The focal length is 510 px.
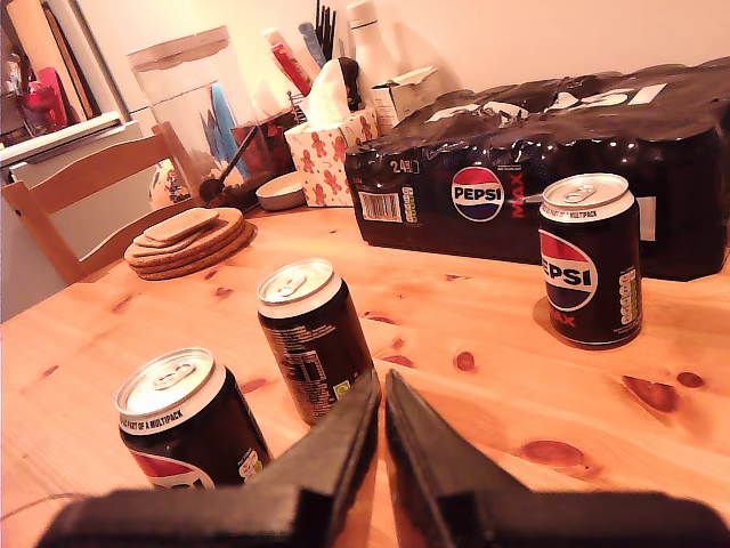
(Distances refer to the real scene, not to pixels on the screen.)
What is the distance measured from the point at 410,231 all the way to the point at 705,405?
0.35 meters

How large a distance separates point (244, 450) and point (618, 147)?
355 millimetres

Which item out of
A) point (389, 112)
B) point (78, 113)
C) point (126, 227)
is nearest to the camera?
point (389, 112)

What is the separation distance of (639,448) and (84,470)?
0.41 meters

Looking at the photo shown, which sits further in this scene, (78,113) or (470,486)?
(78,113)

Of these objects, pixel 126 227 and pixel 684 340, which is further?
pixel 126 227

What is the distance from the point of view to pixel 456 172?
517 millimetres

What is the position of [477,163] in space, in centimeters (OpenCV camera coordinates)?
(10.1, -10.9, 49.8)

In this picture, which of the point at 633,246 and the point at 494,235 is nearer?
the point at 633,246

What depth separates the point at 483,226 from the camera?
52.3 centimetres

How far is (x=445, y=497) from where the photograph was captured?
73 mm

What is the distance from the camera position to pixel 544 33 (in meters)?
0.67

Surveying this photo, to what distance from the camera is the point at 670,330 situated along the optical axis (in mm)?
378

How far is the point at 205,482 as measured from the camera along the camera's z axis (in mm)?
280

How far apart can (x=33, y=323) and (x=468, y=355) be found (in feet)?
2.09

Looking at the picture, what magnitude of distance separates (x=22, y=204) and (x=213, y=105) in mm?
366

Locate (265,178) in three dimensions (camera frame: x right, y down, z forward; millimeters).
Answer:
(-201, -184, 967)

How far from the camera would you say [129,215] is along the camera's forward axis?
197.5cm

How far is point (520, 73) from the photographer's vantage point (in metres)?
0.72

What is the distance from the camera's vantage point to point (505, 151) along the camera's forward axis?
0.48 metres

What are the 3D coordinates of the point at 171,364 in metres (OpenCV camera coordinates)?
(-0.116, 0.050, 0.298)

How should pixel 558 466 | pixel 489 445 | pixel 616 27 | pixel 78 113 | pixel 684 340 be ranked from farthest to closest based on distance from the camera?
pixel 78 113
pixel 616 27
pixel 684 340
pixel 489 445
pixel 558 466

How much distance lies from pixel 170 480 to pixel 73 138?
6.516 feet
